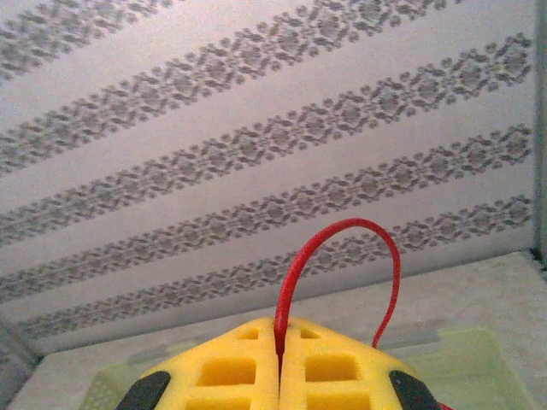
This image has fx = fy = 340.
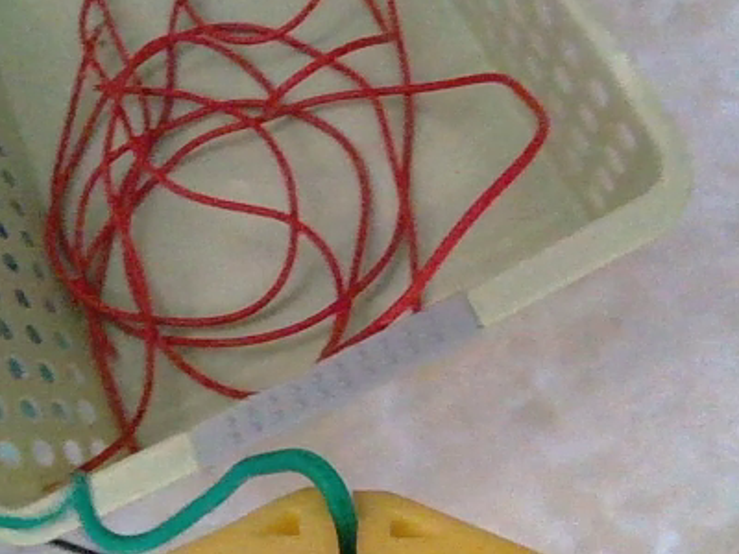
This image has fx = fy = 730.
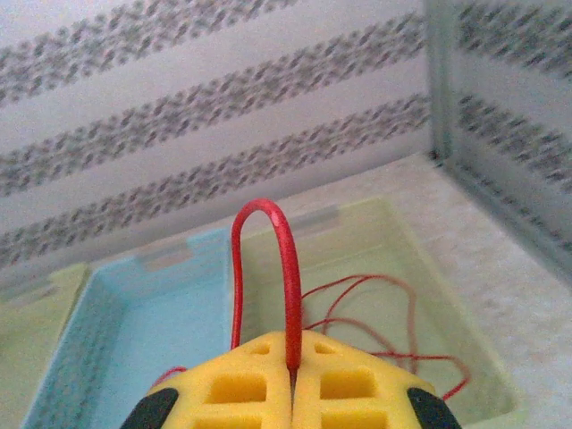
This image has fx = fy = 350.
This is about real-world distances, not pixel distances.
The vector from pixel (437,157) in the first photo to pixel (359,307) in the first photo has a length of 0.304 m.
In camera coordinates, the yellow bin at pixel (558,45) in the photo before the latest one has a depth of 0.212 m.
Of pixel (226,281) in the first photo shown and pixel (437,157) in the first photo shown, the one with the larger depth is pixel (226,281) in the first photo shown.
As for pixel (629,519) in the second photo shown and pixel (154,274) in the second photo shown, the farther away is pixel (154,274) in the second photo shown.
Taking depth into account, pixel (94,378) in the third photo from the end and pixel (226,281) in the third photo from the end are 0.295 m apart.
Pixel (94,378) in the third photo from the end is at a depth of 0.598 m.
